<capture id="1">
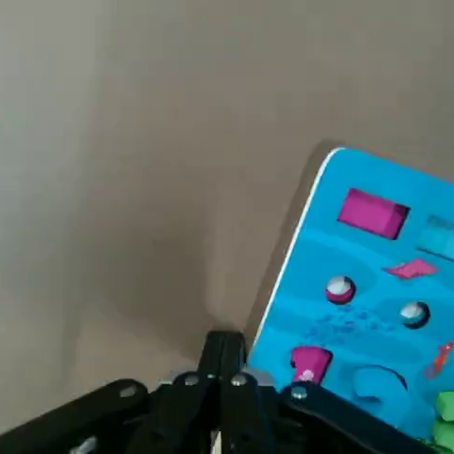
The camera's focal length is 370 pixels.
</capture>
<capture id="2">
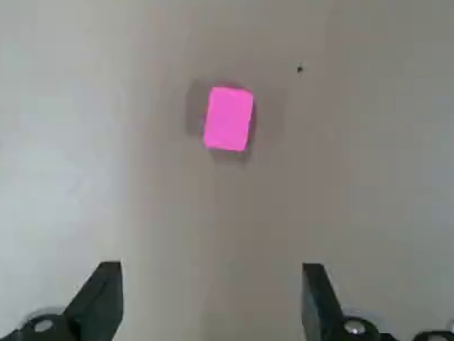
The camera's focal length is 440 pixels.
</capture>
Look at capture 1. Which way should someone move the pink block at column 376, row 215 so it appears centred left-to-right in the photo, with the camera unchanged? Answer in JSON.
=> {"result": "left"}
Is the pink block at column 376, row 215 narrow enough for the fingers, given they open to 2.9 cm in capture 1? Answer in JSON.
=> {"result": true}
